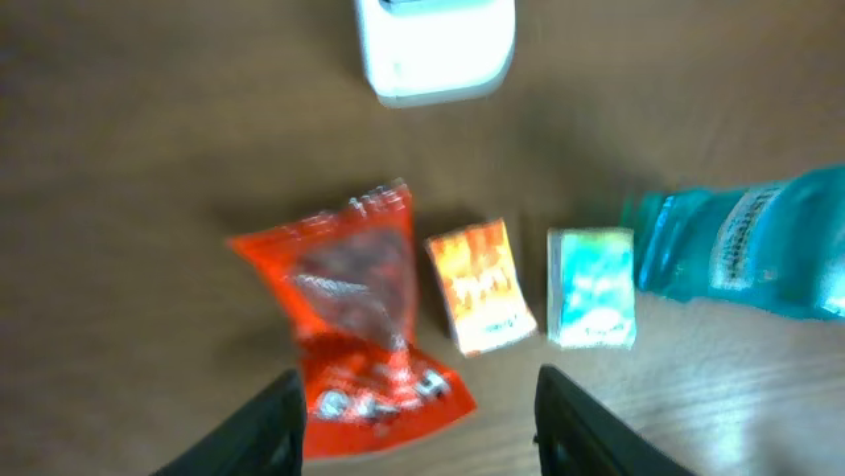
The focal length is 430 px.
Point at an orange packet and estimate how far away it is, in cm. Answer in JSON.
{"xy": [470, 255], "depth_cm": 26.2}
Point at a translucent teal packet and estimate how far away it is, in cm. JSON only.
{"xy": [590, 253], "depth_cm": 27.2}
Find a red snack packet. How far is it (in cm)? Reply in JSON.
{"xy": [333, 259], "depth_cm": 24.6}
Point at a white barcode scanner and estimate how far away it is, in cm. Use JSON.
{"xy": [436, 41], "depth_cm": 24.1}
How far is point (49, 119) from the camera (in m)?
0.272
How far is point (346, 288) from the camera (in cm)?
24.9
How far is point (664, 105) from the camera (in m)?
0.312
